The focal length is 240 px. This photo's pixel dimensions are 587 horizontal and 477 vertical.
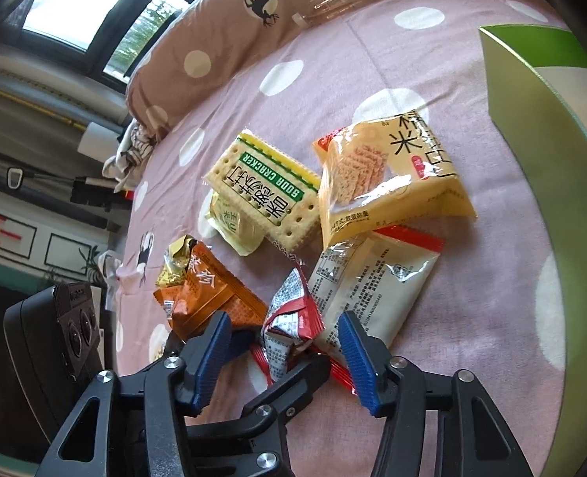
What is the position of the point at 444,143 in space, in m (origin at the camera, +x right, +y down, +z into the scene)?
(0.102, -0.065, 0.131)

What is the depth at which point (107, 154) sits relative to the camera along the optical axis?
2.757 ft

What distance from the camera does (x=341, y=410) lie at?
117mm

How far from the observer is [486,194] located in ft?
0.35

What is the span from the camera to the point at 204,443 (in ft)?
0.21

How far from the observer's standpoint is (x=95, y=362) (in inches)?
3.12

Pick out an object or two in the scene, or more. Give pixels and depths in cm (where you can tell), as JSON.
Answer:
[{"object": "white-and-red packet", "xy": [368, 287], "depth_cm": 12.7}, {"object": "red-and-silver packet", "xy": [289, 321], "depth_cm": 12.3}, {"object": "open green box", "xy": [521, 101]}, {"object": "yellow rice cracker bag", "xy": [387, 180], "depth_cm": 11.7}]

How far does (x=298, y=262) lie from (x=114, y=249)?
2411mm

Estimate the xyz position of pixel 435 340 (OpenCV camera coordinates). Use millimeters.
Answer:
(76, 52, 103)

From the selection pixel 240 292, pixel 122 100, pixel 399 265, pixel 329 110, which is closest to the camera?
pixel 399 265

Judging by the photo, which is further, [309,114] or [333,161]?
[309,114]

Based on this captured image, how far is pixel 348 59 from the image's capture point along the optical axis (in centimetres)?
21.3

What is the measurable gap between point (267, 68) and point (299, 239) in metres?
0.31

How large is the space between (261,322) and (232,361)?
2.14 inches

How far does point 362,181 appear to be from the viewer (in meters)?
0.12

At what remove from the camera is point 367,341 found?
0.09 metres

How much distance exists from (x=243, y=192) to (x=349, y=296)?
0.347 ft

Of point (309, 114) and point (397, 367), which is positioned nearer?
point (397, 367)
